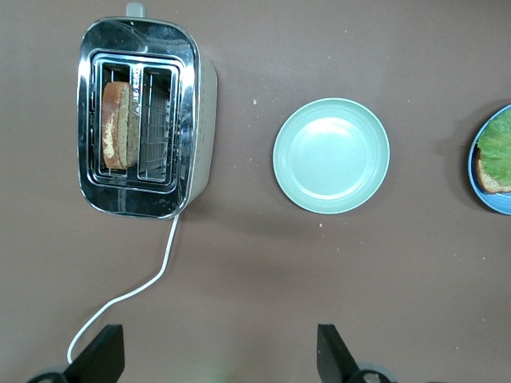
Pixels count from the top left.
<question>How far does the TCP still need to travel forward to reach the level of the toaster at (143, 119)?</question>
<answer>The axial distance from the jaws to the toaster at (143, 119) is 280 mm.</answer>
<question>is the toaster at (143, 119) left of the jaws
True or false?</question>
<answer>true</answer>
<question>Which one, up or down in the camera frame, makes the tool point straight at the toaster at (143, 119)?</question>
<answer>For pointing at the toaster at (143, 119), the required shift in the wrist image is up.</answer>
